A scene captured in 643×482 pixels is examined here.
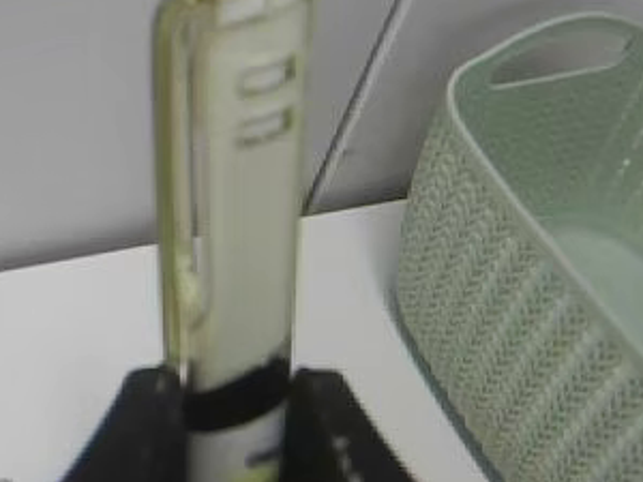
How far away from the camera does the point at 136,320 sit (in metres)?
0.34

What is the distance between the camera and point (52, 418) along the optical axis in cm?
30.5

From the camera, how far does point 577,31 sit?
1.197 feet

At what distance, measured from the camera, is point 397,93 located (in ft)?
1.23

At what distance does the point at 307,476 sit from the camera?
0.10m

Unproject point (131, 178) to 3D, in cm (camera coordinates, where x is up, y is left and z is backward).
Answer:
(2.0, 6.3, -34.4)

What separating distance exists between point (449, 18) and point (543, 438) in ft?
0.45

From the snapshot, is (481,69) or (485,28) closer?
(481,69)

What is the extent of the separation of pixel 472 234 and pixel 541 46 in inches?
4.01

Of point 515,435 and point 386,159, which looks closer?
point 515,435

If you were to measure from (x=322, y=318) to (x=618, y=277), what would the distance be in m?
0.13

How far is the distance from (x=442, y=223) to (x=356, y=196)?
93 millimetres

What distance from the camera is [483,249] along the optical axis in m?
0.31

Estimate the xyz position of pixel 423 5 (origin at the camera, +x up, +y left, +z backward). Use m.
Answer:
(0.076, -0.033, -0.340)

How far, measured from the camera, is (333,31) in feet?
1.09

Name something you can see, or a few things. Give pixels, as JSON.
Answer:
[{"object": "pale pen", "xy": [243, 226]}]

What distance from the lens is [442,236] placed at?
325 millimetres

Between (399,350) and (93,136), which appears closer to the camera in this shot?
(93,136)
